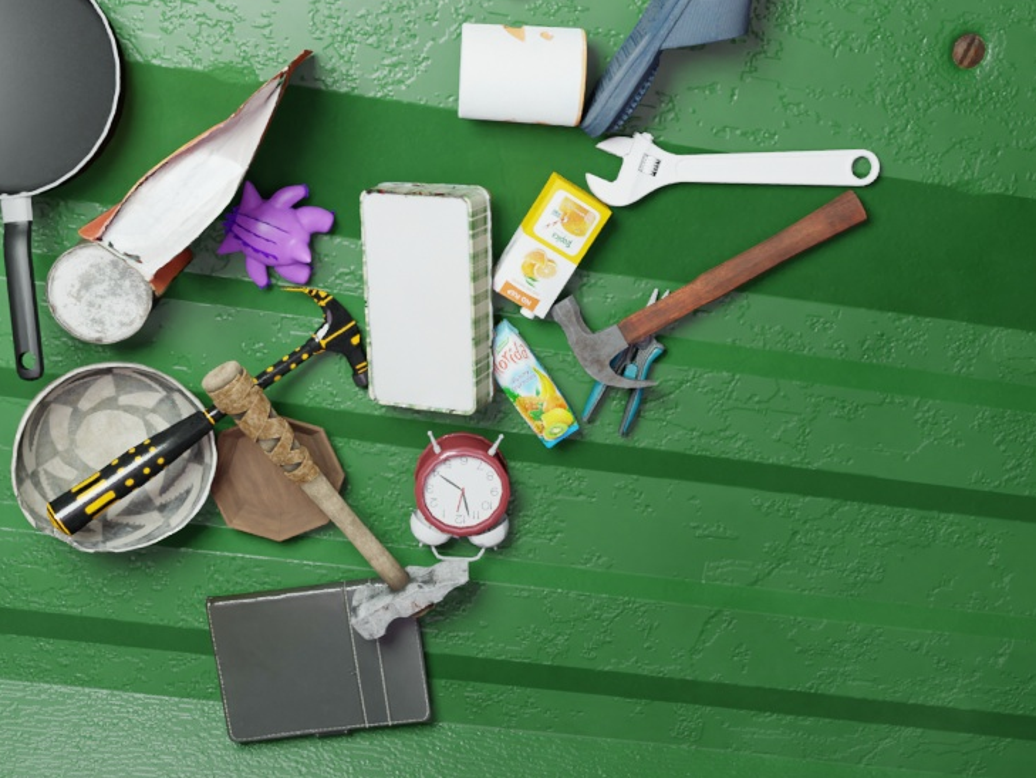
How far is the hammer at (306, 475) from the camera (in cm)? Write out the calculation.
Opposite edges: (222, 363), (387, 629)
Physical size across the line of sight ≈ 28.8 cm
Size in pixels = √((387 − 222)² + (629 − 363)²) = 313 px
Focal length ≈ 1300 px
Distance from the camera = focal length × physical size / size in pixels = 1300 × 28.8 / 313 = 119.6 cm
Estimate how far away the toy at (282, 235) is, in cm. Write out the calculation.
Opposite edges: (223, 224), (333, 224)
Physical size across the line of sight ≈ 9.8 cm
Size in pixels = 333 − 223 = 110 px
Distance from the camera = focal length × physical size / size in pixels = 1300 × 9.8 / 110 = 115.8 cm
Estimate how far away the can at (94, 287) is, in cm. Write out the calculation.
Opposite edges: (46, 293), (155, 293)
Physical size across the line of sight ≈ 9.7 cm
Size in pixels = 155 − 46 = 109 px
Distance from the camera = focal length × physical size / size in pixels = 1300 × 9.7 / 109 = 115.7 cm
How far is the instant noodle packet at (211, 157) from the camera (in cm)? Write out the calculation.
Opposite edges: (87, 241), (312, 51)
Physical size across the line of sight ≈ 24.6 cm
Size in pixels = √((312 − 87)² + (241 − 51)²) = 294 px
Distance from the camera = focal length × physical size / size in pixels = 1300 × 24.6 / 294 = 108.8 cm
